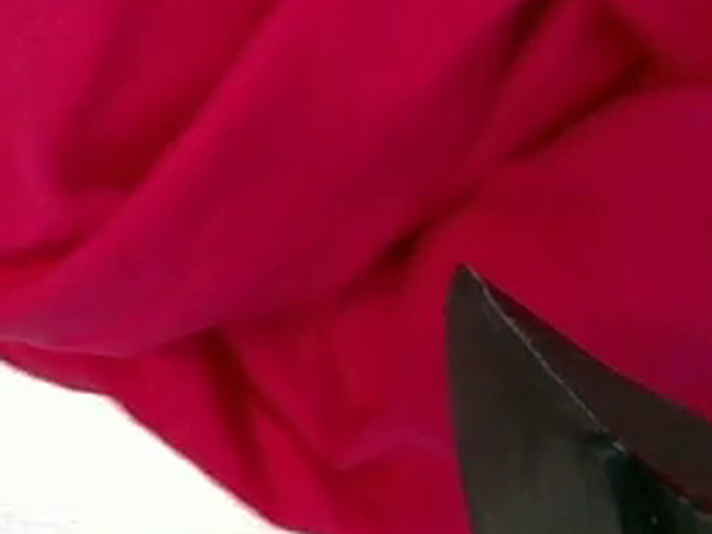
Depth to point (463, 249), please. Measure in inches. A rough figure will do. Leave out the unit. 9
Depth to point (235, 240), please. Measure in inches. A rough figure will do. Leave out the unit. 9
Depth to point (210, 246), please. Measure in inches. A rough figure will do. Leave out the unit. 9
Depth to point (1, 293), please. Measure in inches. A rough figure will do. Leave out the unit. 9
